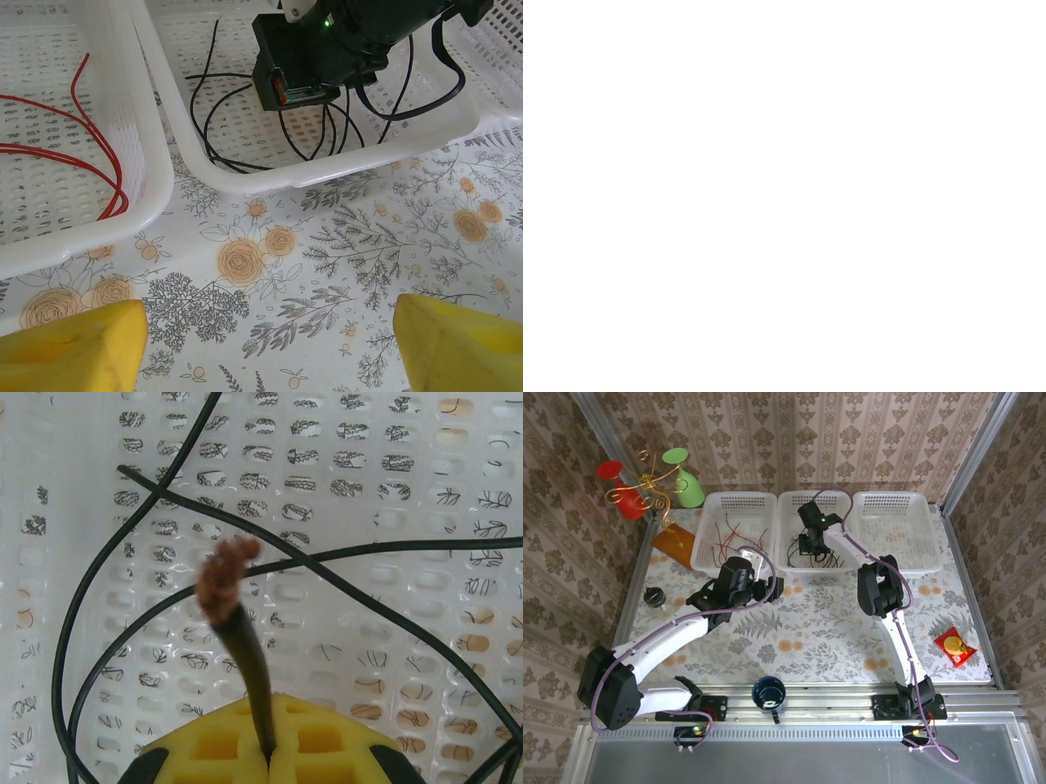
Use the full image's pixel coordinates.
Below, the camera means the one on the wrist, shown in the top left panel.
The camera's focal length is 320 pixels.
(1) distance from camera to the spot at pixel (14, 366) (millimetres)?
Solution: 61 millimetres
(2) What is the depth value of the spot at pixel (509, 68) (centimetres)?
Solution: 46.4 centimetres
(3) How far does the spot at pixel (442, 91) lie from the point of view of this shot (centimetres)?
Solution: 29.7 centimetres
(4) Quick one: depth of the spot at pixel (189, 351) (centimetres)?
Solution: 23.9 centimetres
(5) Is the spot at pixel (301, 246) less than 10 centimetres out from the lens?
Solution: no
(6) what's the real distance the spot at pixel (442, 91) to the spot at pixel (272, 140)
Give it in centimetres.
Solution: 17.0 centimetres
